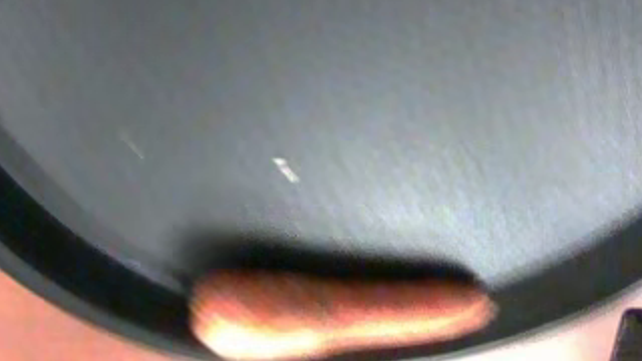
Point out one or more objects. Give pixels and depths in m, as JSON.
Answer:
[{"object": "carrot", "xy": [342, 313], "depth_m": 0.260}]

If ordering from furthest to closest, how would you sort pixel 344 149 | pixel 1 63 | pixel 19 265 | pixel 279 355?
pixel 279 355 > pixel 344 149 > pixel 19 265 > pixel 1 63

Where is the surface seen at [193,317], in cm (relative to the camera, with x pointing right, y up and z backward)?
(-4.9, -5.2, -25.7)

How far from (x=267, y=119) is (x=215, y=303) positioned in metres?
0.07

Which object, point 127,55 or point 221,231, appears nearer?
point 127,55

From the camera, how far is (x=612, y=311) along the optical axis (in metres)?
0.34

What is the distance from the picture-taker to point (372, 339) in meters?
0.28

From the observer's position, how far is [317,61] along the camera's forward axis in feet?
0.71

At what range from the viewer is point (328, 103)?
0.748ft

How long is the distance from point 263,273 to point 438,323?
78 millimetres

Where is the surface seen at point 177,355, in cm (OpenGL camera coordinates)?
(-5.5, -6.6, -25.5)

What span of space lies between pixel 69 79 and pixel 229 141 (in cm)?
5.7

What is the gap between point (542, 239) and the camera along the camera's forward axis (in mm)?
292

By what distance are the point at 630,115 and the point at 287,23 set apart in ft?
0.48

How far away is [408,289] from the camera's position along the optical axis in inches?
11.19

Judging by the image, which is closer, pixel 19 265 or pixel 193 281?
pixel 19 265

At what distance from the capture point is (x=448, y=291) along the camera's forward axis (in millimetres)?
290

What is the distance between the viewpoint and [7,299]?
24.9 cm
